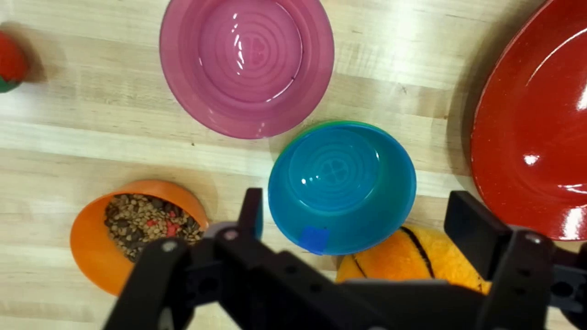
Distance of the surface at [195, 63] from the lens?
Answer: Approximately 10.6 inches.
Distance of the orange bowl at [94, 248] from the lens?
Answer: Approximately 12.5 inches.
Distance of the surface at [18, 22] from the lens?
Answer: Approximately 10.2 inches.
